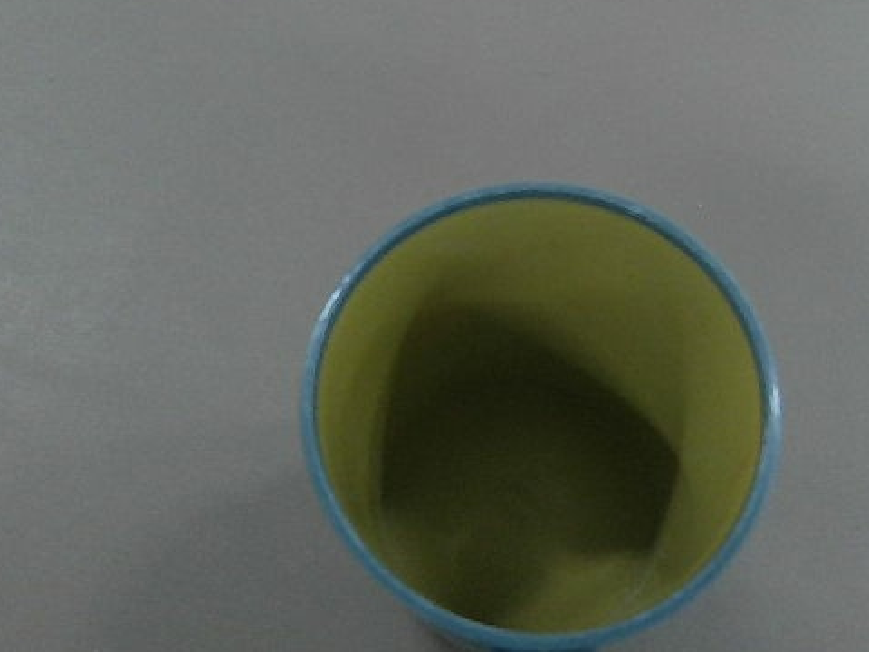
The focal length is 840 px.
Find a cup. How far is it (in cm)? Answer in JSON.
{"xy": [542, 401], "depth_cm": 24.1}
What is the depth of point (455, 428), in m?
0.24
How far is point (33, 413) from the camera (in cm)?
23.6
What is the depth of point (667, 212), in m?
0.29
